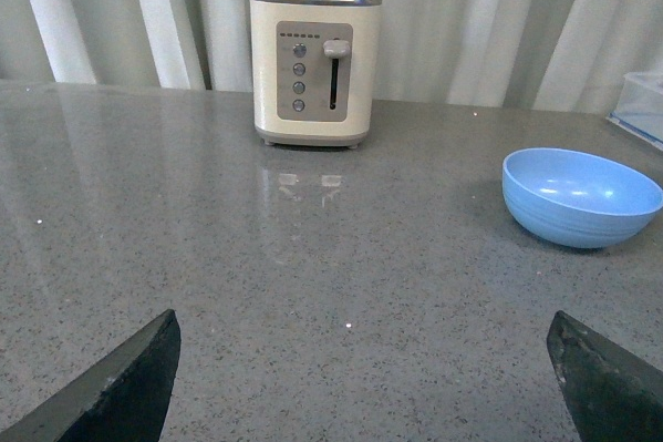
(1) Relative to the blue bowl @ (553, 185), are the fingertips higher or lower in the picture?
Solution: lower
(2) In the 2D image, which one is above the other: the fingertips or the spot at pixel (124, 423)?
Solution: the fingertips
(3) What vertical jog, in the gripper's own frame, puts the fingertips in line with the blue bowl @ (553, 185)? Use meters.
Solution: down by 0.121
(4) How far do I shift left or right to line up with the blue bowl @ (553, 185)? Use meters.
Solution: right by 0.244
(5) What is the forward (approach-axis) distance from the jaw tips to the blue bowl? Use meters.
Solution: 0.355
